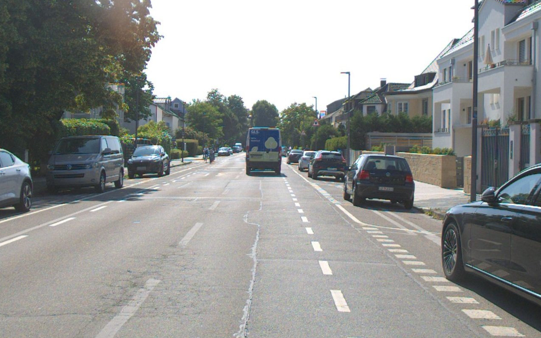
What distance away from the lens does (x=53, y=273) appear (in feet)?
26.5

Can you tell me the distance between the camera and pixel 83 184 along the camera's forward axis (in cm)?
2284

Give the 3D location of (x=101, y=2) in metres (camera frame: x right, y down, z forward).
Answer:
(-6.64, -6.23, 26.48)

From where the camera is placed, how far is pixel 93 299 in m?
6.75

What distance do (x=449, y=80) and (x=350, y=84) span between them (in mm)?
12867

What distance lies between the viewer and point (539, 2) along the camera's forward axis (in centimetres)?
3504

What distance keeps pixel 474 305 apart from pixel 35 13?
23376 mm

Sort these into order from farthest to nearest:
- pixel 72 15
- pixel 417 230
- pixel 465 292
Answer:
pixel 72 15 → pixel 417 230 → pixel 465 292

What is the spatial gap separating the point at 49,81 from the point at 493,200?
74.5ft

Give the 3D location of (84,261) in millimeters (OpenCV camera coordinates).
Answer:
(-2451, 1162, 8965)

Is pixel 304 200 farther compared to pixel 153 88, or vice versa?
pixel 153 88

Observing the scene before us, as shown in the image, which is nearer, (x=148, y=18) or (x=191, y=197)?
(x=191, y=197)

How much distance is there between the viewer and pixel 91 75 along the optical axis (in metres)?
27.5

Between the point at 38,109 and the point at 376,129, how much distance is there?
118 ft

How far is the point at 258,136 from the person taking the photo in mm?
38336

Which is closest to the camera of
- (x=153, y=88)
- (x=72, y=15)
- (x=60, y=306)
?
(x=60, y=306)

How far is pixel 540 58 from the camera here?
1324 inches

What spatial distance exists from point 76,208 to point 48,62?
35.5ft

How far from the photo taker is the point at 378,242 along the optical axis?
11.7 m

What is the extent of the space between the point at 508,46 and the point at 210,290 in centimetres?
3503

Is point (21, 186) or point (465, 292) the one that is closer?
point (465, 292)

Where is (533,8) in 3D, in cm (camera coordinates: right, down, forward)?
(1370, -798, 3578)

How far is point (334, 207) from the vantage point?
18.3m
